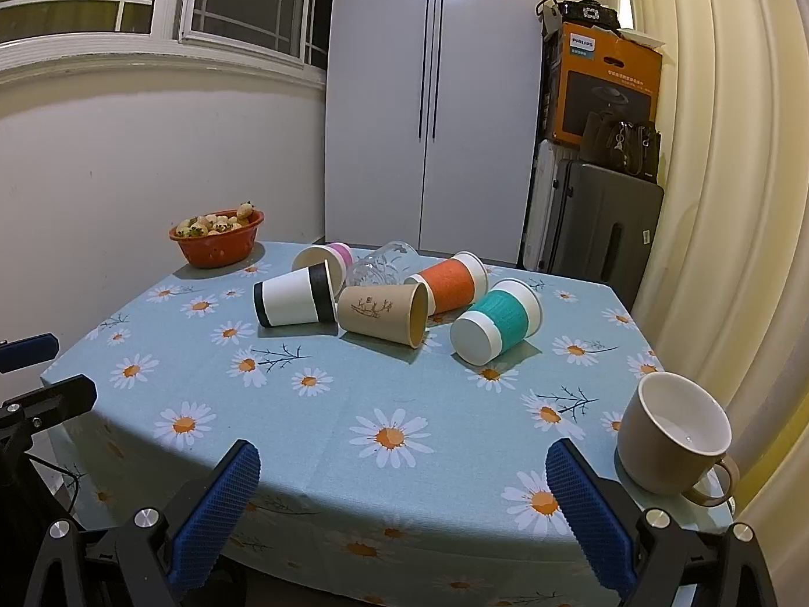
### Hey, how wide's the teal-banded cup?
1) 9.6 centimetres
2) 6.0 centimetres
2

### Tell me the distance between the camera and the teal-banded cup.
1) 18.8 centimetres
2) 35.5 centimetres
2

